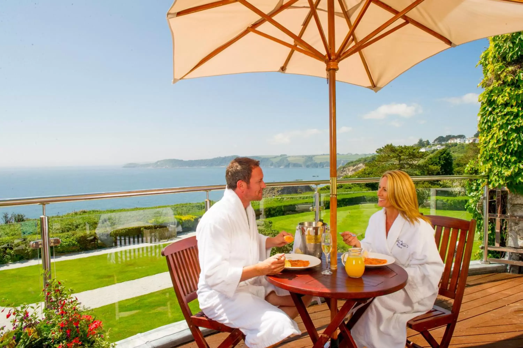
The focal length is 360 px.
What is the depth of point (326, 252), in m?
1.952
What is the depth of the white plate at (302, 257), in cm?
221.1
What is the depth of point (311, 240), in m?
2.285
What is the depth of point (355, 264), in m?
1.880
